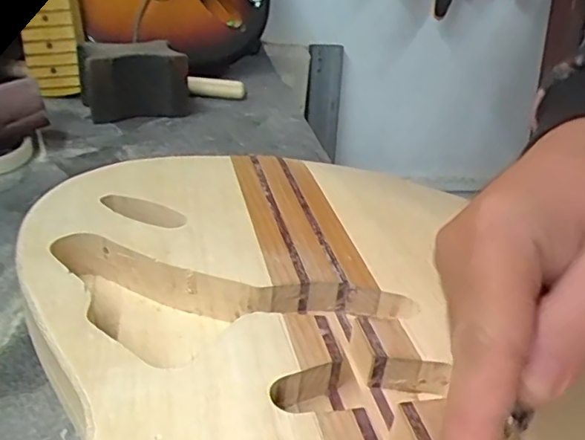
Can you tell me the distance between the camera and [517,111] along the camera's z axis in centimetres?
101.0

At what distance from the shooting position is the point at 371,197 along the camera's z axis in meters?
0.40

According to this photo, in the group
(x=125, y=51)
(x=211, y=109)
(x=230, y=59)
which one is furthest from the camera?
(x=230, y=59)

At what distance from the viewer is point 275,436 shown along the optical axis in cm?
21.1

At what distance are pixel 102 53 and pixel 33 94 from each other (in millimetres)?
77

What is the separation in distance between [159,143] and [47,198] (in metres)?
0.18

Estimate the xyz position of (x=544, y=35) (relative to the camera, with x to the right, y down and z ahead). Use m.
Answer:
(0.429, -0.314, 0.960)

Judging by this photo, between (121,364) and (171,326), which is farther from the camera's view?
(171,326)

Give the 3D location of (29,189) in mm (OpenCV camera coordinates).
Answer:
(-193, -22, 413)

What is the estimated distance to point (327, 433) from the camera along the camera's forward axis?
216mm

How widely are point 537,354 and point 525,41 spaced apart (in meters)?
0.90

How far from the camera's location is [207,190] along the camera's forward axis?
0.38 meters

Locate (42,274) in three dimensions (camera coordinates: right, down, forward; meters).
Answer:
(-0.124, 0.027, 0.280)

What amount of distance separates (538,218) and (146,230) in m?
0.21

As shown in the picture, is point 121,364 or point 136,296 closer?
point 121,364

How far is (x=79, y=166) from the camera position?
46.2 centimetres

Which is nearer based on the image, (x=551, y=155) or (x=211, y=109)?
(x=551, y=155)

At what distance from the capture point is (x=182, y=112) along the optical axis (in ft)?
1.86

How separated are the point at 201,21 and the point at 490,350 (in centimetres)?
60.0

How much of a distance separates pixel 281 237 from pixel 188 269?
6.4 cm

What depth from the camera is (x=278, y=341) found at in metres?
0.26

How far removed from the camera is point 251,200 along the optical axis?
0.37m

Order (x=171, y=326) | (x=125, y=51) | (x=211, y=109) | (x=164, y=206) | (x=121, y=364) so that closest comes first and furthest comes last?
1. (x=121, y=364)
2. (x=171, y=326)
3. (x=164, y=206)
4. (x=125, y=51)
5. (x=211, y=109)
